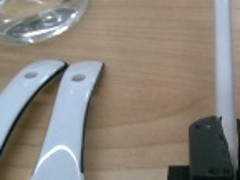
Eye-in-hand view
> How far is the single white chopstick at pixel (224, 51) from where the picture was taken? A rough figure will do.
about 118 mm
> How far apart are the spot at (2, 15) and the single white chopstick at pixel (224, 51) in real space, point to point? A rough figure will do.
about 126 mm
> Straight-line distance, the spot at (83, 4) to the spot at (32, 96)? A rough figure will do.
about 77 mm
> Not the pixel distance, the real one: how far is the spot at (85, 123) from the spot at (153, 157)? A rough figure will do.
about 31 mm
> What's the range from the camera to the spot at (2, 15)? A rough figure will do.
about 201 mm
